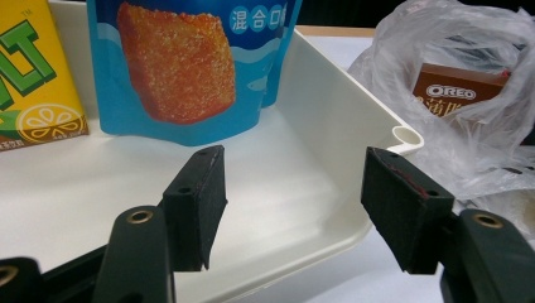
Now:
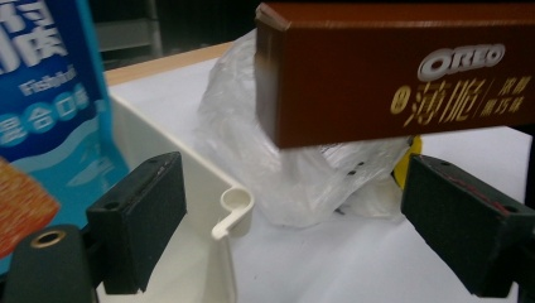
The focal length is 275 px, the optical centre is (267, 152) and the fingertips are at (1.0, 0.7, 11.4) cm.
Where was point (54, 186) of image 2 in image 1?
[240, 82]
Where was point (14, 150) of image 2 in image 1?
[236, 38]
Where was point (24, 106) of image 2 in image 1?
[253, 5]
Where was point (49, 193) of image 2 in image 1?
[235, 86]
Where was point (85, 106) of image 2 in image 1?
[282, 24]
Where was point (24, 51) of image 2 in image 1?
out of view
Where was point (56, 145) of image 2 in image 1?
[256, 47]
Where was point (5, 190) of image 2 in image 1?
[218, 67]
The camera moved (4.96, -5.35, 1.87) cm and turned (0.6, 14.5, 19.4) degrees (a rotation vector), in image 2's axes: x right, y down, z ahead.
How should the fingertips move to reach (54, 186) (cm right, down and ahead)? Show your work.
Match in image 1: (240, 82)
Lens distortion: small
With the camera's turn undone = (240, 82) rotated by (-0.6, -14.5, -19.4) degrees = (144, 106)
Parallax in x = 144 - 54 = 90 px
Pixels from centre = 144 - 267 = -123 px
Depth = (focal length * move right - pixels from centre * move ahead) / parallax = (275 * 4.96 - (-123) * 1.87) / 90 = (1364 - (-230.01)) / 90 = 1594.01 / 90 = 17.7 cm
Right of the camera ≈ -13.9 cm
Down from the camera ≈ 2.2 cm
Offset = (right, down, depth) - fingertips = (-13.9, 2.2, 17.7) - (1.0, 0.7, 11.4) = (-14.9, 1.5, 6.3) cm
Between the fingers? no
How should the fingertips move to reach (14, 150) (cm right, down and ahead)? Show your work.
Match in image 1: (236, 38)
Lens distortion: small
With the camera's turn undone = (236, 38) rotated by (-0.6, -14.5, -19.4) degrees = (124, 62)
Parallax in x = 124 - 14 = 110 px
Pixels from centre = 124 - 267 = -143 px
Depth = (focal length * move right - pixels from centre * move ahead) / parallax = (275 * 4.96 - (-143) * 1.87) / 110 = (1364 - (-267.41)) / 110 = 1631.41 / 110 = 14.8 cm
Right of the camera ≈ -13.8 cm
Down from the camera ≈ -0.1 cm
Offset = (right, down, depth) - fingertips = (-13.8, -0.1, 14.8) - (1.0, 0.7, 11.4) = (-14.8, -0.8, 3.4) cm
Between the fingers? no
